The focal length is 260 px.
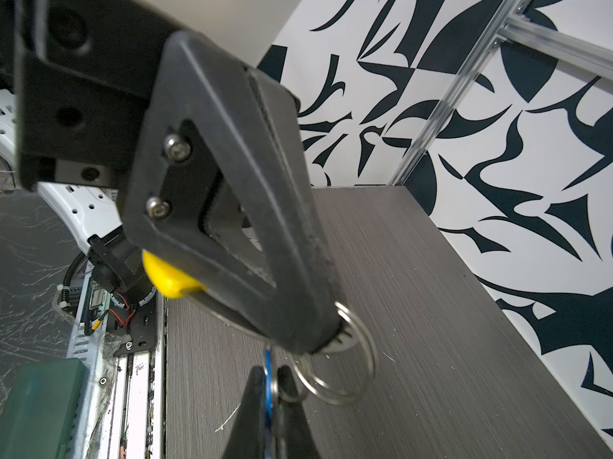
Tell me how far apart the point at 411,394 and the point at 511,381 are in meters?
0.221

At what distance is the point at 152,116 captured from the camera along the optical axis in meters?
0.070

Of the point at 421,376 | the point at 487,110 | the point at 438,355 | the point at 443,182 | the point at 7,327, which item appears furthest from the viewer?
the point at 443,182

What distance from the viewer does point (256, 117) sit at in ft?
0.233

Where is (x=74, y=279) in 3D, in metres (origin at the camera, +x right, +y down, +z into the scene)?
(-0.386, 0.078, 0.378)

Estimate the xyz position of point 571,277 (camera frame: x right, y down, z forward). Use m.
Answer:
(0.505, 0.088, 0.581)

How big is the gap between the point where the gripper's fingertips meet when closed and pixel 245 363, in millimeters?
348

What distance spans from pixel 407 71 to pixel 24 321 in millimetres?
881

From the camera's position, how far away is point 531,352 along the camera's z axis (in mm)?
601

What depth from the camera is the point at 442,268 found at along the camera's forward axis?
26.83 inches

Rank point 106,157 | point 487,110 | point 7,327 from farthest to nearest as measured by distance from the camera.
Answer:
1. point 487,110
2. point 7,327
3. point 106,157

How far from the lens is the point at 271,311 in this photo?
64 millimetres

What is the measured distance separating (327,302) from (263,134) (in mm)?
44

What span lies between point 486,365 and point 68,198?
737mm

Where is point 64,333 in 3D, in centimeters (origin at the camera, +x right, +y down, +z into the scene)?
(-35.7, 14.5, 33.2)

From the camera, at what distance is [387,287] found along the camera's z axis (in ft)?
1.934

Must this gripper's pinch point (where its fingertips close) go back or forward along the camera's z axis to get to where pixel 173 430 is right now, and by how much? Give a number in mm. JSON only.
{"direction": "forward", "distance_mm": 223}

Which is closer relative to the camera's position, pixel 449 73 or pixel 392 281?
pixel 392 281

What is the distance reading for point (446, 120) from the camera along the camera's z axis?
2.577ft

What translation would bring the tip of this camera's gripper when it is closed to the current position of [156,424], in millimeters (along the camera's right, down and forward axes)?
(-183, 191, 221)

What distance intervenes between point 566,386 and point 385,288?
0.379 m

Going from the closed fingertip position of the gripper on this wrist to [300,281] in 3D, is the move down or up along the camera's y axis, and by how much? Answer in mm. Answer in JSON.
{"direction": "up", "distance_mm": 40}

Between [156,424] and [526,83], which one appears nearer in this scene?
[156,424]

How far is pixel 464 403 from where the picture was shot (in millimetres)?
479

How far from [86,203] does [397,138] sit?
784 millimetres

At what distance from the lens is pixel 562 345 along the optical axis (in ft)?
1.951

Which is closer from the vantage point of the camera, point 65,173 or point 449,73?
point 65,173
